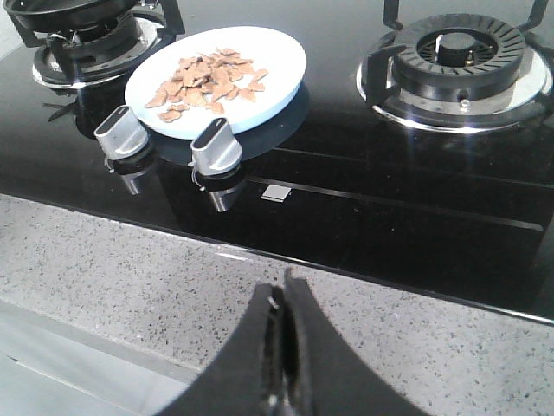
1. Quick one: pixel (408, 80) or pixel (493, 158), which is farther out from the camera?
Pixel (408, 80).
2. Is pixel (204, 67) nearer than 24 cm to the camera or not?
No.
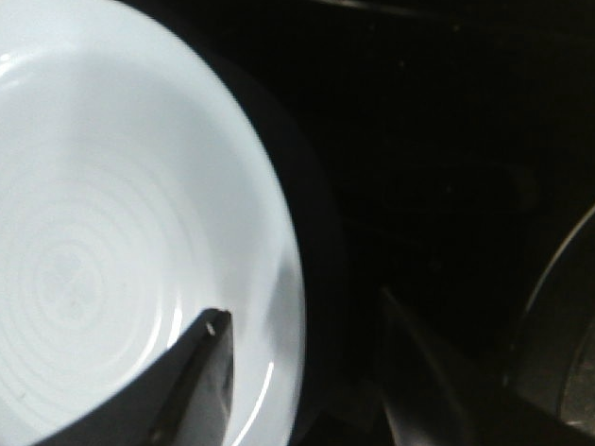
3. Is pixel (86, 168) nearer than 8 cm to the camera or not?
No.
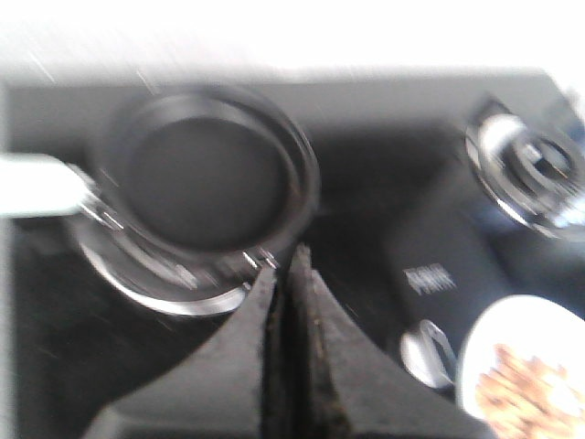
4. Is pixel (355, 18) nearer than 38 cm to the camera or not?
No.
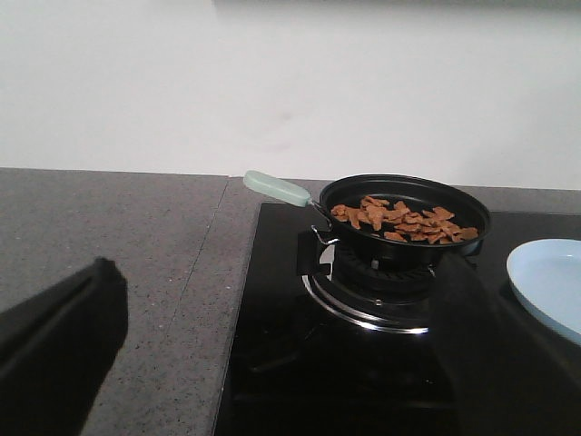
5. Is pixel (414, 222) nearer than 90 cm to the camera or not?
Yes.
